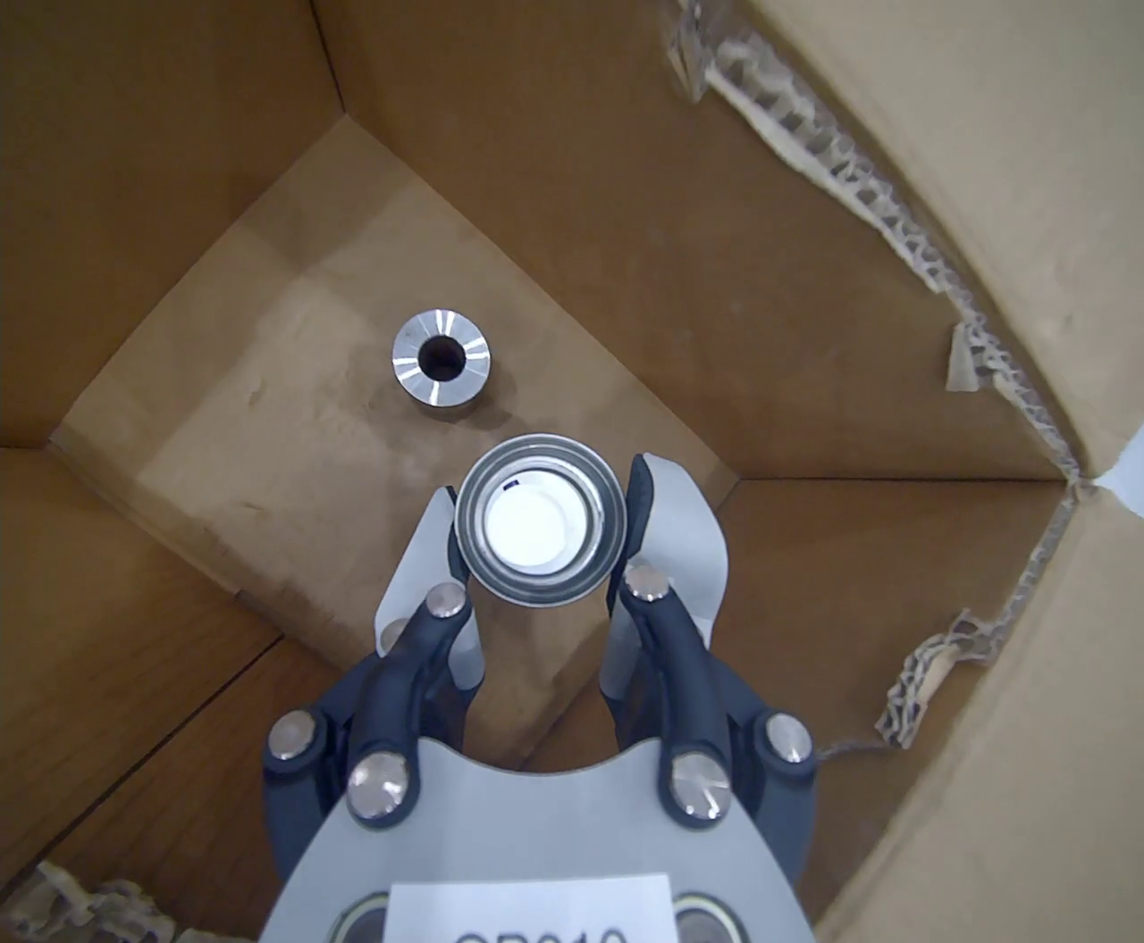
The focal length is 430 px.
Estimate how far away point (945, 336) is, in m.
0.108
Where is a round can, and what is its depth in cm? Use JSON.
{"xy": [542, 515], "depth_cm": 10.5}
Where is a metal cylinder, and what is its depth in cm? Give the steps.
Pixel: (442, 358)
Edges: (402, 327), (480, 389)
Size in pixels = √((480 − 402)² + (389 − 327)²) = 100 px
True size ≈ 4.0 cm
Depth = focal length × true size ÷ size in pixels = 430 × 4.0 ÷ 100 = 17.2 cm
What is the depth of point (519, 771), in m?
0.231
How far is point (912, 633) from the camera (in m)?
0.124
